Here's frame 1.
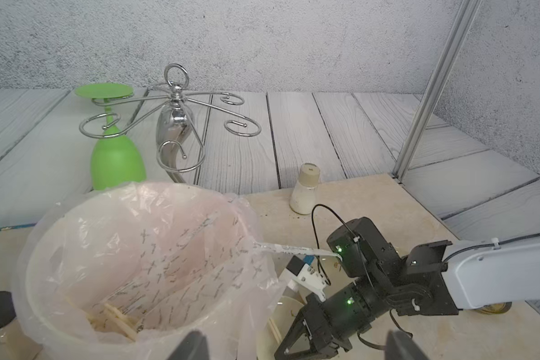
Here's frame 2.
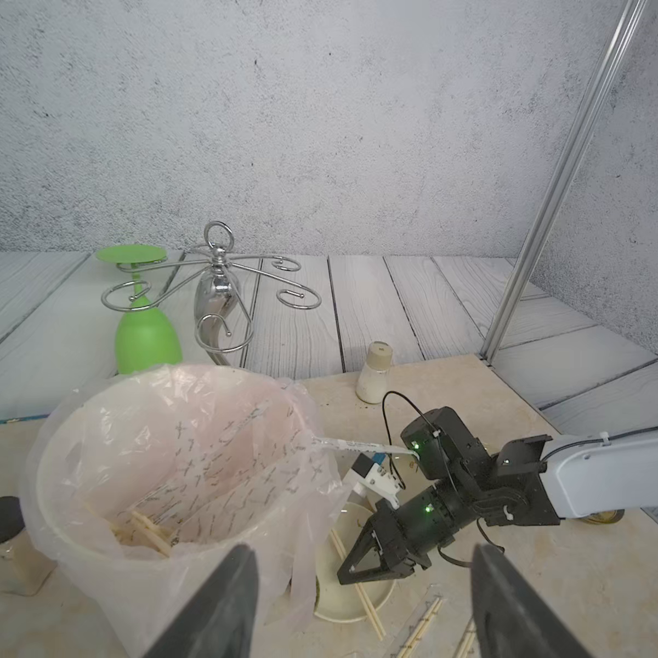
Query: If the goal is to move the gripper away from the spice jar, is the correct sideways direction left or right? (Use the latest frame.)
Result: right
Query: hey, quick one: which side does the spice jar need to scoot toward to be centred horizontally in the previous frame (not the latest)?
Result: right
